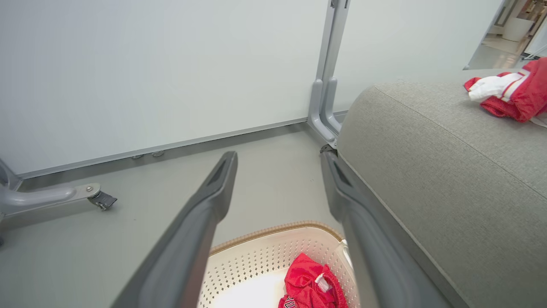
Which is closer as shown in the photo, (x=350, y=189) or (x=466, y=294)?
(x=350, y=189)

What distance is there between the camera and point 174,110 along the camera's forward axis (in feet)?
2.013

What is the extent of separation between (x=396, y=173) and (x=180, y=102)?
59.2 cm

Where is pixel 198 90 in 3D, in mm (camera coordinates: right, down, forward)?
(-223, -168, 611)

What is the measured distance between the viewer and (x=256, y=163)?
2.419ft

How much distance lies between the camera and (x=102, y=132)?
1.854ft

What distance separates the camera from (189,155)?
0.751 meters

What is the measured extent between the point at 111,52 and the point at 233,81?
308 mm

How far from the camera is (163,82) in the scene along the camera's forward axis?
0.558 meters

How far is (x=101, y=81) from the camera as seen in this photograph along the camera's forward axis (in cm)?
49.7

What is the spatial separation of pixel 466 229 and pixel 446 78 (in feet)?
1.178

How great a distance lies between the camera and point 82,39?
1.425 feet

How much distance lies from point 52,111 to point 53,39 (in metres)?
0.175

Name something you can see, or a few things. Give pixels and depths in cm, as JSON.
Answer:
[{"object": "shorts", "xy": [312, 284], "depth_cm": 39.1}]

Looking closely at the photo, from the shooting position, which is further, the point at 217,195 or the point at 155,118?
the point at 155,118

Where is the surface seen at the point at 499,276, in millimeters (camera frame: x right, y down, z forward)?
(338, 192, 287)

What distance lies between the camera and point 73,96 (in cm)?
48.8
